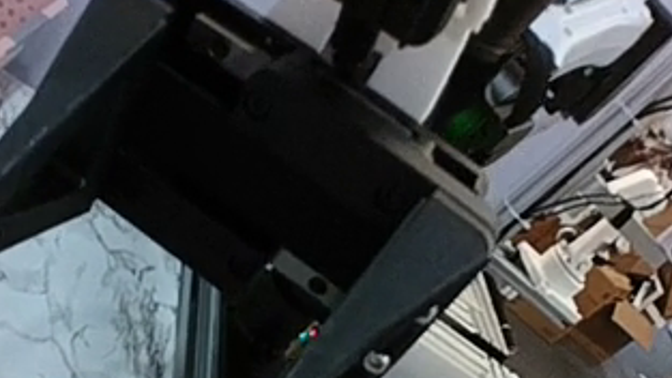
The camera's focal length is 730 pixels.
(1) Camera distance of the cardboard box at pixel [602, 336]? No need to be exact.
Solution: 4128 millimeters from the camera.
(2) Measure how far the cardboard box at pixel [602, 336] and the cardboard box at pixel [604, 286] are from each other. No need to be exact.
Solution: Around 343 millimeters.
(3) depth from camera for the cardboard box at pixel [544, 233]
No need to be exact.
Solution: That's 1452 millimeters.
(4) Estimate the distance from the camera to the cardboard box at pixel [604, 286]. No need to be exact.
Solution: Its depth is about 3991 millimeters.
